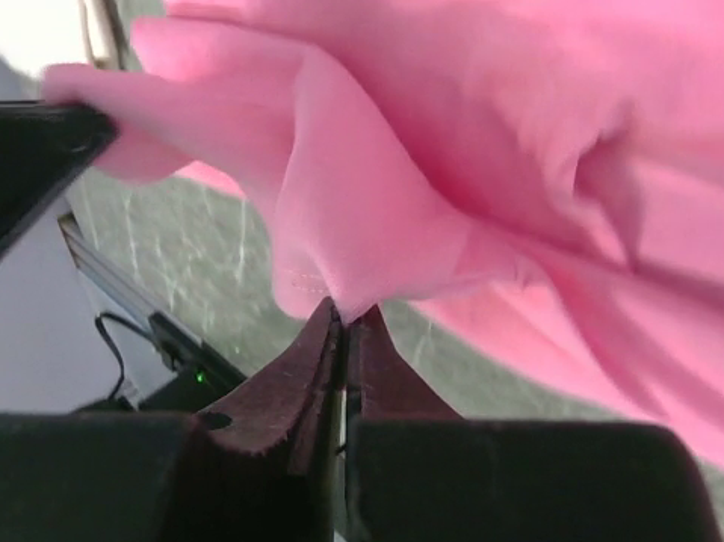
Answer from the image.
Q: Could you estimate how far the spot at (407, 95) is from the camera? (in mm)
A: 204 mm
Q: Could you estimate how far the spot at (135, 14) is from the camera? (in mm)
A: 320 mm
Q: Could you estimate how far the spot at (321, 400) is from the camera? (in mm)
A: 85 mm
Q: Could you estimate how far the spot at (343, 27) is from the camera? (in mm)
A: 209 mm
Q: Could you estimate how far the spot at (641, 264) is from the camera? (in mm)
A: 178 mm
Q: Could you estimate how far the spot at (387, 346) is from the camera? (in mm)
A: 108 mm
